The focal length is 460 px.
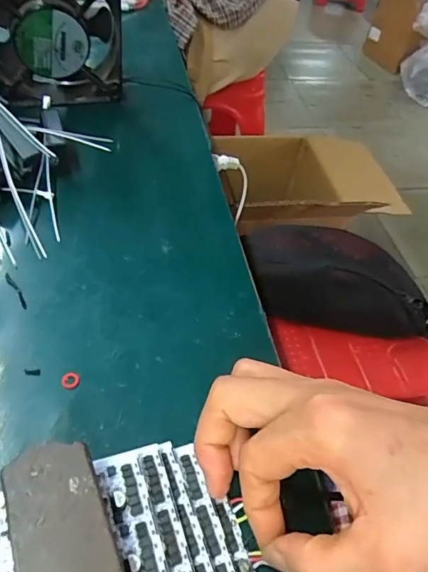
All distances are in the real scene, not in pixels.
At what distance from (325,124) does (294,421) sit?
1.96m

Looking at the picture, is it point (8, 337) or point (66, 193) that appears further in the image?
point (66, 193)

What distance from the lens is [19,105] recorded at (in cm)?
40.6

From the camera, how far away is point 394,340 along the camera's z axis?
0.60m

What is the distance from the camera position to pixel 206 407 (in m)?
0.22

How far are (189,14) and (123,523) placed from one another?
0.87m

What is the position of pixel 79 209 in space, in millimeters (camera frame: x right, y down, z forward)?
(-103, -59, 348)

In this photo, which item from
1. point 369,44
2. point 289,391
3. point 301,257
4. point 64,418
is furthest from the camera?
point 369,44

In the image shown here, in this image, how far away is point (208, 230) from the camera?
35.0 centimetres

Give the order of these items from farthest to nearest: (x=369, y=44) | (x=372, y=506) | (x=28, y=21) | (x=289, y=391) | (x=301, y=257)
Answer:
(x=369, y=44), (x=301, y=257), (x=28, y=21), (x=289, y=391), (x=372, y=506)

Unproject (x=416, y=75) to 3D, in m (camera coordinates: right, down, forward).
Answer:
(0.936, -0.974, 2.168)

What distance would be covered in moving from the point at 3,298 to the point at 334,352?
0.42 meters

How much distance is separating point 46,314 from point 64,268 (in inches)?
1.53

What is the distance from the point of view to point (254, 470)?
20.3 cm

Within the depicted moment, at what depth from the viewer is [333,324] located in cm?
58.8

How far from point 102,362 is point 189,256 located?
10.1 centimetres

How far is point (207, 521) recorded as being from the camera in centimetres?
21.3

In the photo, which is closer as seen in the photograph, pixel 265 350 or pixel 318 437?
pixel 318 437

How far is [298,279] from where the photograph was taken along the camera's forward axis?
1.847ft

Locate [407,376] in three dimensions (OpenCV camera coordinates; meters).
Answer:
(0.233, 0.109, 0.571)

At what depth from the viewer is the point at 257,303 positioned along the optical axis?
12.23 inches

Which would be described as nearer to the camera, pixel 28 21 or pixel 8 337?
pixel 8 337

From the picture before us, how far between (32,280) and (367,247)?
442 millimetres
